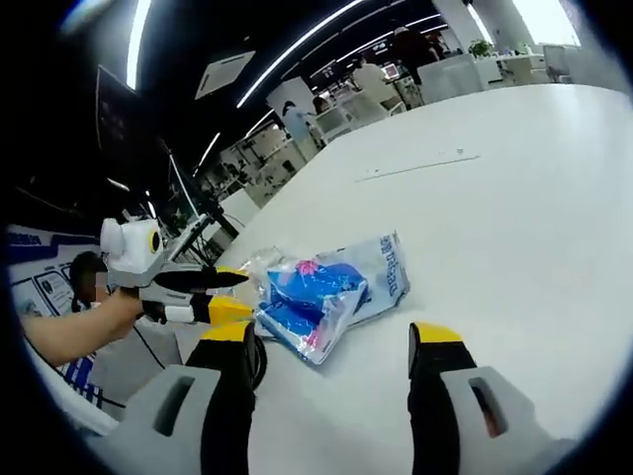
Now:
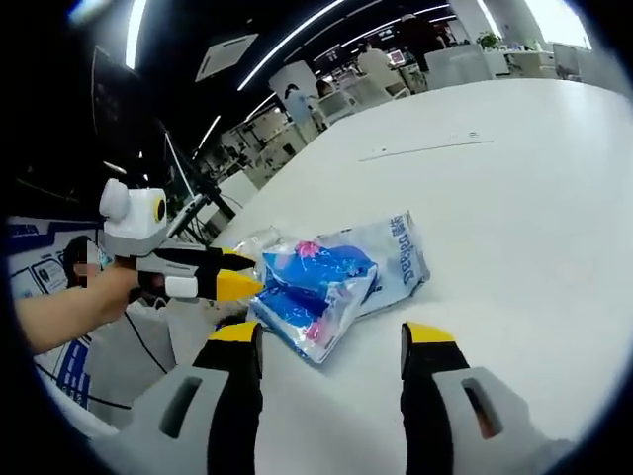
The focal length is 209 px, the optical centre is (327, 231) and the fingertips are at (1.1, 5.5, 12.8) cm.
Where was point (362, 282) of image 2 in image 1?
[353, 295]
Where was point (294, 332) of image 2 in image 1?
[296, 340]
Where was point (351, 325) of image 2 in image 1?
[345, 332]
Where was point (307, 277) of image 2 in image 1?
[306, 292]
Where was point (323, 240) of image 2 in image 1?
[321, 259]
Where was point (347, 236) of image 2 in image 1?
[342, 254]
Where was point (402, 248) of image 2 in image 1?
[388, 265]
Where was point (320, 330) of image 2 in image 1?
[318, 336]
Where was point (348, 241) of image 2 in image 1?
[343, 259]
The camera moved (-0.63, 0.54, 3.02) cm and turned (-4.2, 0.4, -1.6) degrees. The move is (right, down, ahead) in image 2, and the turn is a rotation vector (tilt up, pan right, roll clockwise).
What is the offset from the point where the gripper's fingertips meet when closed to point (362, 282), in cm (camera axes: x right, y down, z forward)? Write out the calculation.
In image 1: (353, 295)
Lens distortion: small
With the camera's turn undone = (353, 295) rotated by (4.2, -0.4, 1.6) degrees = (349, 279)
Disparity in x = 349 - 362 = -13 px
Pixels from centre = 349 - 327 = 22 px
Depth = (focal length * move right - pixels from centre * move ahead) / disparity = (209 * (-0.63) - 22 * 3.02) / (-13) = (-131.67 - 66.44) / (-13) = -198.11 / (-13) = 15.2 cm
Right of the camera: about 2.7 cm
Down from the camera: about 3.9 cm
From the fingertips = (right, down, depth) - fingertips = (2.7, 3.9, 15.2) - (1.1, 5.5, 12.8) = (1.6, -1.6, 2.4) cm
Between the fingers? no
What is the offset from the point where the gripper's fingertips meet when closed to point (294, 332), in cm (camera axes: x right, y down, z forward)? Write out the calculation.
In image 1: (296, 340)
Lens distortion: too large to triangulate
Depth: about 17.9 cm
Right of the camera: about -3.1 cm
Down from the camera: about 9.6 cm
From the fingertips = (right, down, depth) - fingertips = (-3.1, 9.6, 17.9) - (1.1, 5.5, 12.8) = (-4.2, 4.1, 5.1) cm
Between the fingers? no
